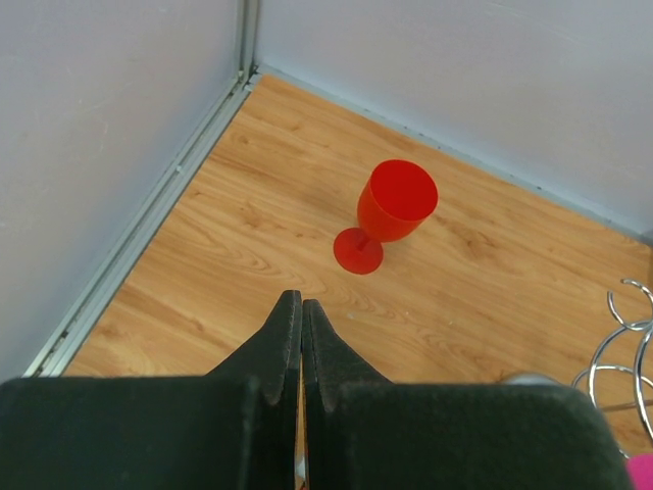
How far is pixel (644, 447) from where the picture was taken? Roughly is fine.
Roughly 24 inches.
Distance of pixel (358, 341) from the lens? Roughly is fine.
Depth: 23 inches.
What is the distance between the camera and pixel (224, 169)? Roughly is fine.
26 inches from the camera.
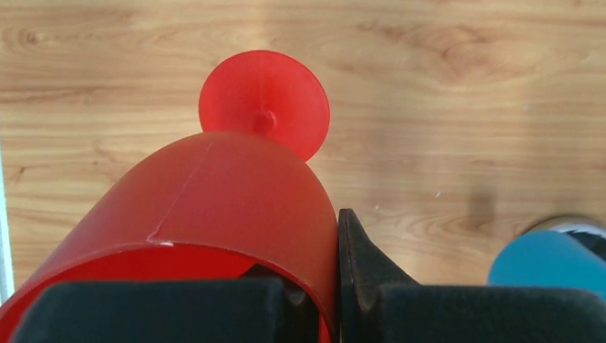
How far is pixel (53, 165) from where the picture was taken? Roughly is fine.
Roughly 15 inches.
Distance of pixel (543, 191) from the lens? Roughly is fine.
Depth: 16 inches.
What is the distance between the camera and pixel (223, 224)? Roughly is fine.
3 inches from the camera.
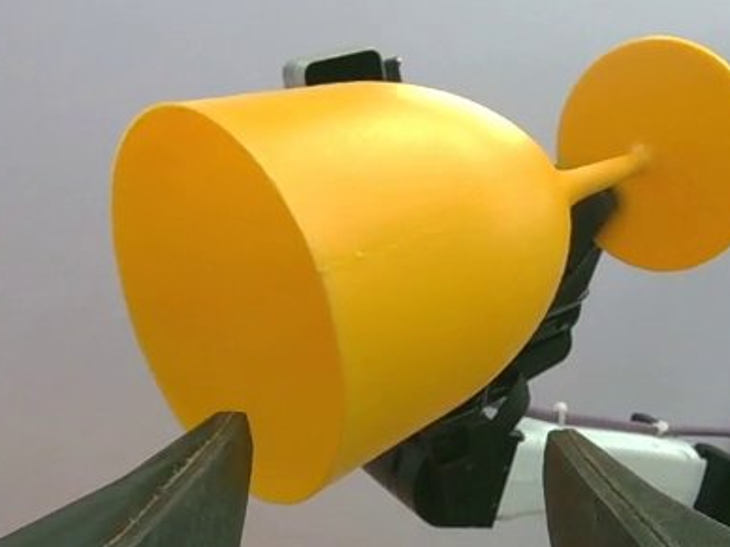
How far is pixel (175, 89) from where the picture was taken? Roughly is fine.
Roughly 32 inches.
Distance of pixel (57, 224) from the lens? Roughly is fine.
Depth: 32 inches.
What is the distance between the camera and pixel (19, 66)? Roughly is fine.
32 inches from the camera.
